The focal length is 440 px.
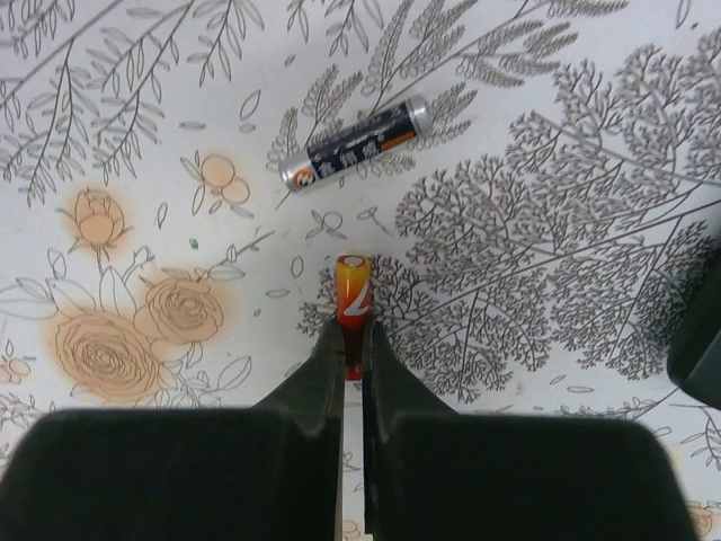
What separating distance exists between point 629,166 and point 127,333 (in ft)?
0.561

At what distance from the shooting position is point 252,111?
0.399 ft

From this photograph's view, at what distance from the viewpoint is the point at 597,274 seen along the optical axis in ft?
0.449

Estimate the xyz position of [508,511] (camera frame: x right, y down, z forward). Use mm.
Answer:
(10, 16, 30)

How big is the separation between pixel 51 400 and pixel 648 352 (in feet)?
0.741

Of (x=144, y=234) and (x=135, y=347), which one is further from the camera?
(x=135, y=347)

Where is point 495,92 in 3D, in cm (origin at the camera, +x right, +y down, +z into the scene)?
(3.5, -4.8, 11.6)

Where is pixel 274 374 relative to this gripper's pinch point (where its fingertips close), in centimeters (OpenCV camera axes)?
(-3.1, 1.7, 1.4)

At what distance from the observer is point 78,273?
149mm

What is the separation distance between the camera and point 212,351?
0.160 metres

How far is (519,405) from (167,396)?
0.134m

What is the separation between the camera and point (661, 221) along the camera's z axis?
0.128 meters

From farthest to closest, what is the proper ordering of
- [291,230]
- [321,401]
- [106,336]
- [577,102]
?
1. [106,336]
2. [291,230]
3. [577,102]
4. [321,401]

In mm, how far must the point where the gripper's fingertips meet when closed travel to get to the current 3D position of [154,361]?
78

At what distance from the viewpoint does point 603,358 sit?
15.1 centimetres

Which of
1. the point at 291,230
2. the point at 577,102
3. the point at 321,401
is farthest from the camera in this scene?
the point at 291,230

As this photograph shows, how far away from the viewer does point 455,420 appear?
3.4 cm

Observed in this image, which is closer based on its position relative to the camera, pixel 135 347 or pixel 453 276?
pixel 453 276

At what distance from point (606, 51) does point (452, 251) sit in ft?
0.213

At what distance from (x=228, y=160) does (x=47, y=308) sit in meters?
0.090

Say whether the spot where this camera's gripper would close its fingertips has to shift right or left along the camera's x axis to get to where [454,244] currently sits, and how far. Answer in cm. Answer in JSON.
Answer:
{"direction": "right", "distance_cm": 3.0}

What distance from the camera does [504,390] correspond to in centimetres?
16.0

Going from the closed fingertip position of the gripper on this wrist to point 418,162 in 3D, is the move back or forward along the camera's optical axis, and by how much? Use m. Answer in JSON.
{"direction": "back", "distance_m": 0.024}

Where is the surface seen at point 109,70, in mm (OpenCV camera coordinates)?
(-68, -56, 119)

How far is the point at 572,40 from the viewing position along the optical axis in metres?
0.109

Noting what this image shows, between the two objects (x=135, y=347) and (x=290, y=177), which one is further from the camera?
(x=135, y=347)
